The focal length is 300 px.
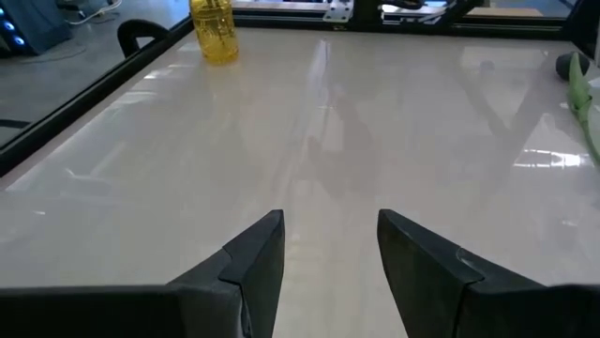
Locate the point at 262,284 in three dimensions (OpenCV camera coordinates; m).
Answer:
(-0.010, 0.028, 0.074)

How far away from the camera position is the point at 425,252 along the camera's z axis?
7.2 cm

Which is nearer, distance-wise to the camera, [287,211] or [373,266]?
[373,266]

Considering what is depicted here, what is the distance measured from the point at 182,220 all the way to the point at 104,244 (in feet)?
0.224

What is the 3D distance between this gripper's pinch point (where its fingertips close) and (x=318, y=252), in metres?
0.154

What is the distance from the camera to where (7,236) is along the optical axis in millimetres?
277

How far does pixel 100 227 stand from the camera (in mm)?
281

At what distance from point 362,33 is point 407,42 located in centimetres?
9.3

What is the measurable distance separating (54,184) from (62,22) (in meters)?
3.762

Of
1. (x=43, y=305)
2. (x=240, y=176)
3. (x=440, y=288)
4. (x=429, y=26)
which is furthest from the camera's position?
(x=429, y=26)

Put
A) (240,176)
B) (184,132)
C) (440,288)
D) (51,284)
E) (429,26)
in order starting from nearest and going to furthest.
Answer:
(440,288)
(51,284)
(240,176)
(184,132)
(429,26)

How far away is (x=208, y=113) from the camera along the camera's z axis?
41.5cm

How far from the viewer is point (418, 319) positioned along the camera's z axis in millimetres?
77

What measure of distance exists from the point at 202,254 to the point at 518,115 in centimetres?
40.6

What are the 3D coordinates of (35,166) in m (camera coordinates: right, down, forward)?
(-0.309, -0.006, 0.346)

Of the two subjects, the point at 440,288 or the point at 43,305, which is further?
the point at 440,288

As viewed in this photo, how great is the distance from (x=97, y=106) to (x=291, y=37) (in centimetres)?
36.6

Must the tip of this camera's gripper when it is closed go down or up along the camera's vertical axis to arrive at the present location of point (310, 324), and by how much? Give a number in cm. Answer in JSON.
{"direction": "down", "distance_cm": 8.9}

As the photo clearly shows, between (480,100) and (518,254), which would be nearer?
(518,254)

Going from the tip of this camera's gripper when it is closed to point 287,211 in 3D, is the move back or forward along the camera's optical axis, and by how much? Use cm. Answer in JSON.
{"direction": "forward", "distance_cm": 17.9}

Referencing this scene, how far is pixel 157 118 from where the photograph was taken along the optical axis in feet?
1.343

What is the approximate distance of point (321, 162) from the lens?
336mm

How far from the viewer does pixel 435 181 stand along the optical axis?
1.012ft

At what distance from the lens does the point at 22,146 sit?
1.166 ft

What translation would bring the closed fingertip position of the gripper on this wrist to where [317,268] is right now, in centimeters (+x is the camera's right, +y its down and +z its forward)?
(0.1, 5.8, 13.6)

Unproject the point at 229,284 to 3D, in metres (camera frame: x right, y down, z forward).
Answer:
(-0.014, 0.022, 0.058)

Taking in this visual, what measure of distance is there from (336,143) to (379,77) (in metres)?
0.176
